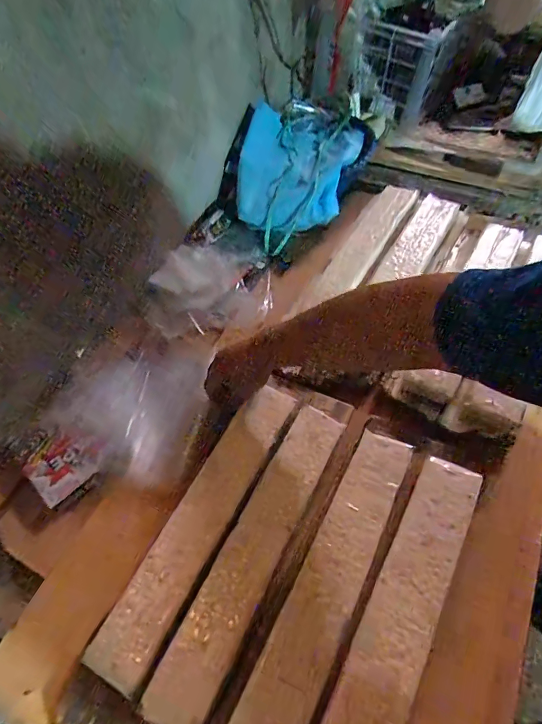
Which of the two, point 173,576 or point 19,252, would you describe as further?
point 19,252

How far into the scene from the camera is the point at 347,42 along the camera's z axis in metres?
0.883

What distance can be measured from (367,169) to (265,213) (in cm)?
23.3

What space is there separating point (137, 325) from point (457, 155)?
771 millimetres

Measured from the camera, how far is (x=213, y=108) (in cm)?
79.9

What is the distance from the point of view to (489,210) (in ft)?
3.097

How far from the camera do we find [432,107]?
3.712 ft

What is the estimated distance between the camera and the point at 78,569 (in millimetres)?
531

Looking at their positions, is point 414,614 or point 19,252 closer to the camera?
point 414,614

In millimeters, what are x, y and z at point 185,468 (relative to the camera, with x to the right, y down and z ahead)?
(-112, 139, 539)

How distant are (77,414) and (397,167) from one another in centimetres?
84.4

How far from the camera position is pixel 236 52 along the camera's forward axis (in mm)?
760

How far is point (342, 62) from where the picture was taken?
0.891 meters

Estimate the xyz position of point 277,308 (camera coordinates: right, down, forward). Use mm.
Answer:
(12, -101, 776)

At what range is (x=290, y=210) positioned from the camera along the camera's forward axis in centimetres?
85.1

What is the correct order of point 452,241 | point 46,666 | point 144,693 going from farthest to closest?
point 452,241
point 46,666
point 144,693

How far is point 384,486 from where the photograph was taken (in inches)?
19.41

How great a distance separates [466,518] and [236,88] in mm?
853

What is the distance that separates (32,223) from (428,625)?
763 millimetres

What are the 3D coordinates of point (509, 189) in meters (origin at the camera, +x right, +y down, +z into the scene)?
(0.527, -0.380, 0.906)

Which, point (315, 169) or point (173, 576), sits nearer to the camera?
point (173, 576)

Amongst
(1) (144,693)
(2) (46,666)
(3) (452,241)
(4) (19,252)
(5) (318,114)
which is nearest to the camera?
(1) (144,693)

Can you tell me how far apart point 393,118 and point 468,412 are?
80.2 centimetres
